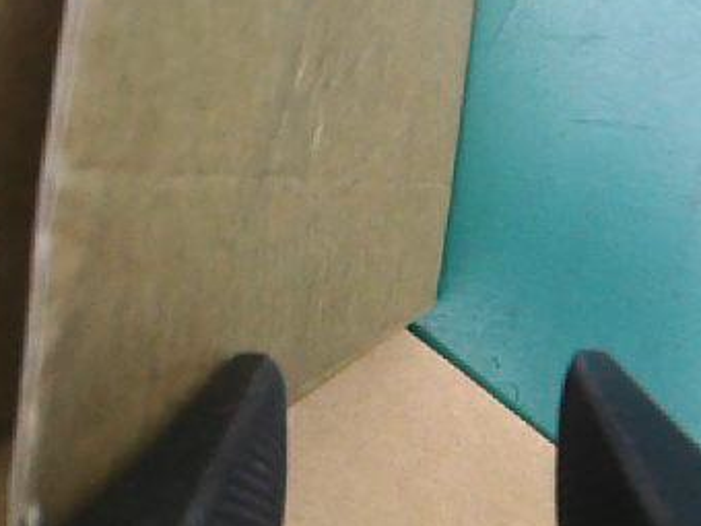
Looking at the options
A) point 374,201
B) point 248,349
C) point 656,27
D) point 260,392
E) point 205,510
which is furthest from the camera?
point 656,27

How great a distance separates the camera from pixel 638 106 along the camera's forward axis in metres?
0.247

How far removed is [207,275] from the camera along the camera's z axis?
0.118m

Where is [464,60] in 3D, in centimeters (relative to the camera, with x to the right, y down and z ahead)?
(2.8, -5.0, 24.9)

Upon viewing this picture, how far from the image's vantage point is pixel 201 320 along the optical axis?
0.388ft

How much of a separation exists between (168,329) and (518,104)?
163 mm

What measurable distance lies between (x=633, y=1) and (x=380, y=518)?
0.147 metres

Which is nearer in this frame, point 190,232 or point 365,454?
point 190,232

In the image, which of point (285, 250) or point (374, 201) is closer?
point (285, 250)

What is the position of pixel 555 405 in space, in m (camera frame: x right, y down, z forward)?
(0.052, 0.036, 0.260)

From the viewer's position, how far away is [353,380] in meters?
0.269

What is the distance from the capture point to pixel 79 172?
92mm

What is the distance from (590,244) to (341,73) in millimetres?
121

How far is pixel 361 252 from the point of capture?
181mm

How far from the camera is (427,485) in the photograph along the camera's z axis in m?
0.268

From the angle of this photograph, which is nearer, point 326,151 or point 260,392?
point 260,392

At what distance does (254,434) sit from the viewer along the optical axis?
10.5 centimetres

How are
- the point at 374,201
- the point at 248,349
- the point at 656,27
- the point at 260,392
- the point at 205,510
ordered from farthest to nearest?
1. the point at 656,27
2. the point at 374,201
3. the point at 248,349
4. the point at 260,392
5. the point at 205,510

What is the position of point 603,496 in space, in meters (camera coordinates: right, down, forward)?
(0.024, 0.022, 0.100)

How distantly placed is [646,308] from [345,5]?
0.445 feet

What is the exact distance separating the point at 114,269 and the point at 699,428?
0.192 meters

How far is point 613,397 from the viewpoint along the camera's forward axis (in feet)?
0.346

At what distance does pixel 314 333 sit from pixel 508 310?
0.109 m
